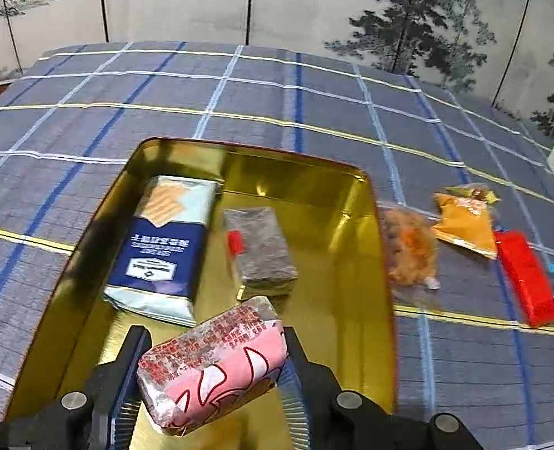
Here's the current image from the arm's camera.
If I'm looking through this camera, how far away is the gold tin near 379,315?
Answer:
approximately 183 mm
Can you tell how far the grey block near 260,249 is from the camera?
Answer:
approximately 213 mm
How much is the distance from point 424,232 to the gold tin near 379,315?
Answer:
approximately 110 mm
From this vantage point, how far off is the blue packet near 163,249?
Answer:
approximately 212 mm
Which lies at a shorter distance from the camera: the pink packet near 213,371 or point 33,59?
Answer:
the pink packet near 213,371
Can you tell how far point 424,232 is from the camera?
Answer:
approximately 261 mm
